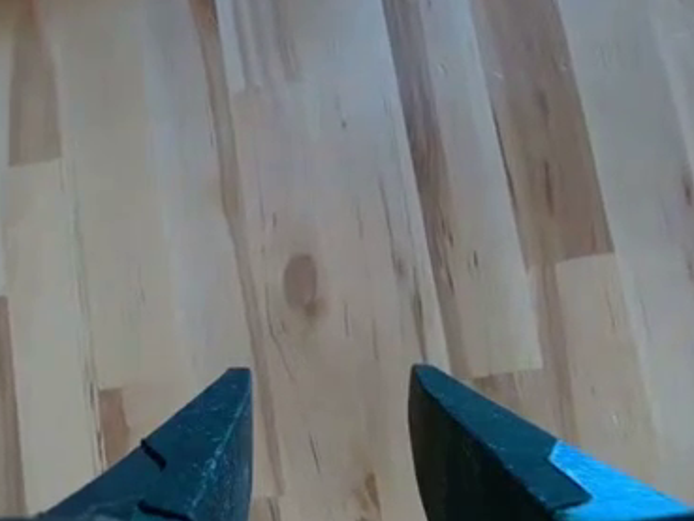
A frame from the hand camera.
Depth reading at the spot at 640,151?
322 millimetres
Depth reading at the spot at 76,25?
330 millimetres
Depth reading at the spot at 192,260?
309 millimetres
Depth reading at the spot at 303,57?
328 millimetres
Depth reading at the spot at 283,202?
315 millimetres
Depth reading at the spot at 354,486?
292 millimetres
